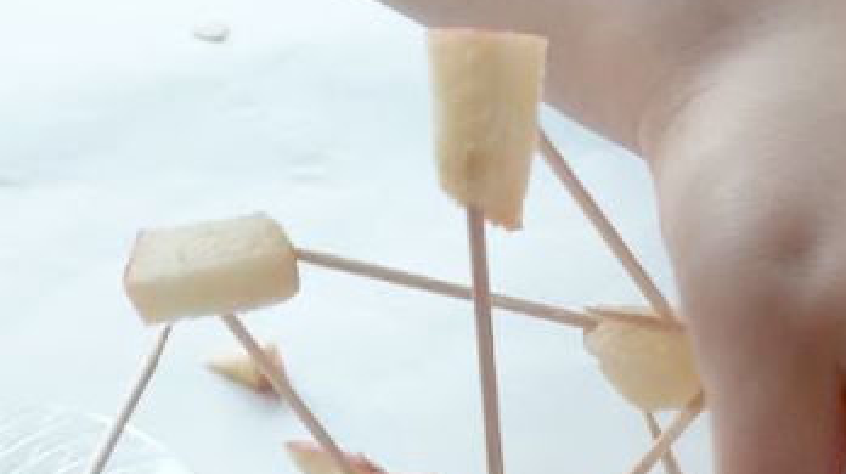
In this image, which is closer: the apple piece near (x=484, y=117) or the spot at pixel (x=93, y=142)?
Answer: apple piece near (x=484, y=117)
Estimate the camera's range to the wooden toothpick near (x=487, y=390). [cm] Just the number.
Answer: 34.6
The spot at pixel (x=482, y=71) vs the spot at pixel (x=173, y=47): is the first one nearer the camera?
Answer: yes
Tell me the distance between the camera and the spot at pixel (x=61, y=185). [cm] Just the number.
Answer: 64.0
